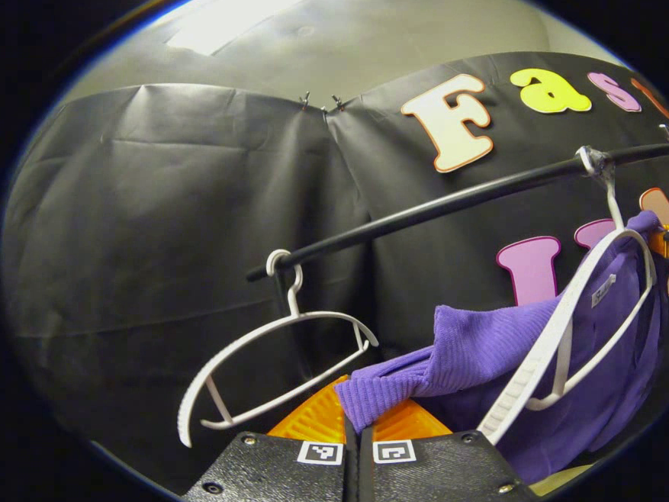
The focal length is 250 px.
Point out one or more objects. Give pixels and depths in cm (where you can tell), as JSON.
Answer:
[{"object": "purple garment", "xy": [481, 351]}, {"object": "black rail", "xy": [451, 202], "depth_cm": 18.2}, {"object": "white hanger", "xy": [588, 320]}, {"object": "empty hanger", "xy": [268, 366]}]

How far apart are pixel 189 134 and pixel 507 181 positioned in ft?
1.92

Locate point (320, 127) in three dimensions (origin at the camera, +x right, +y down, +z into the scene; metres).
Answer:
(-0.058, -0.486, 0.742)

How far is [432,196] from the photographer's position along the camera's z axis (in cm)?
55.2

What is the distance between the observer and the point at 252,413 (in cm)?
17.7

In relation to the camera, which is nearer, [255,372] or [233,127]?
[255,372]

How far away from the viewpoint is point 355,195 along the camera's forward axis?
673 mm

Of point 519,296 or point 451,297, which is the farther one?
point 451,297

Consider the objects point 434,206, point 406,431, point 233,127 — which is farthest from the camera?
point 233,127

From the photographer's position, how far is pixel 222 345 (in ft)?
1.04

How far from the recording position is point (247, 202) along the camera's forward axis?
1.487ft

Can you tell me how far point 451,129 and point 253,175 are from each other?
19.89 inches

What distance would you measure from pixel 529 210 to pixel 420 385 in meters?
0.51

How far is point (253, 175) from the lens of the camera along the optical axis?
0.49m

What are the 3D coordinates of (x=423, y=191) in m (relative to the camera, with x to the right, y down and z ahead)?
(0.220, -0.174, 0.567)

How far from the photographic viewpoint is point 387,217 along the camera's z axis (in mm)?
214

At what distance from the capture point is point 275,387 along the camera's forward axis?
0.34 meters

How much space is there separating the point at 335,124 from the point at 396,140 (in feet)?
0.96
